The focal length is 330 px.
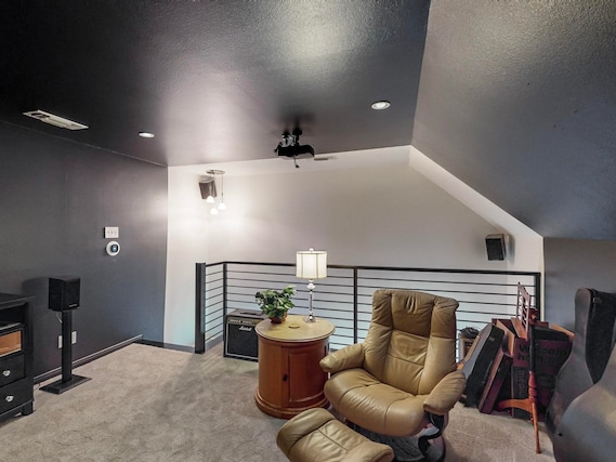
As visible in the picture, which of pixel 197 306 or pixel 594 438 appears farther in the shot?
pixel 197 306

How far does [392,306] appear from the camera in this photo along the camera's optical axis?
9.07 feet

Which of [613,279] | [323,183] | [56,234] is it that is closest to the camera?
[613,279]

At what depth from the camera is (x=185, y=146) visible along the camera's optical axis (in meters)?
3.47

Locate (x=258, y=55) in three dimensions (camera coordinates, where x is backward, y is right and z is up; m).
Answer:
(-1.61, -0.25, 0.87)

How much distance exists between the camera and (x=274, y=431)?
2.43m

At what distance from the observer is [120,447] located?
7.19ft

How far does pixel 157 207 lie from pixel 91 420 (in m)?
2.74

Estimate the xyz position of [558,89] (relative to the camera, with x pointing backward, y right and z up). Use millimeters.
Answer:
(-1133, 842, 478)

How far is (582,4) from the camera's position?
0.80 m

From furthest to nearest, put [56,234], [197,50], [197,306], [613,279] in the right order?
1. [197,306]
2. [56,234]
3. [613,279]
4. [197,50]

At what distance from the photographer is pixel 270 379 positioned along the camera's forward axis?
2681mm

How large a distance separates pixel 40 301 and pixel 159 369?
52.5 inches

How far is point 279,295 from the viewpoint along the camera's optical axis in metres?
3.09

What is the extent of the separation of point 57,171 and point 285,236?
10.6ft

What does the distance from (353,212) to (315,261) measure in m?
2.22

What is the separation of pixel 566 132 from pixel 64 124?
347 centimetres

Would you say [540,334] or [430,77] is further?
[540,334]

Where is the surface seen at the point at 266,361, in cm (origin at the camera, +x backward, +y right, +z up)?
(-272, -35, -110)

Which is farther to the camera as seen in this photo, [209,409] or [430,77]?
[209,409]

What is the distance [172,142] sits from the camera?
330 cm

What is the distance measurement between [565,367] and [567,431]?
0.59 meters

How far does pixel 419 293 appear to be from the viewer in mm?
2680
